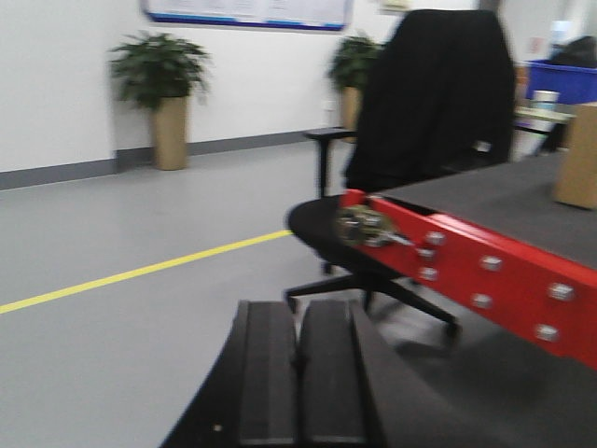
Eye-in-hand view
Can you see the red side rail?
yes

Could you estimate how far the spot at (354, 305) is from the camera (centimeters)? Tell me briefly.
11.3 cm, roughly.

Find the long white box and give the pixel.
I don't see any long white box in this image.

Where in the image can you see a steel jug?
I can't answer that: there isn't a steel jug in the photo.

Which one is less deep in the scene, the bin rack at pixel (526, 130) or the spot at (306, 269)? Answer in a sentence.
I'd need a view that shows the bin rack, and this one doesn't.

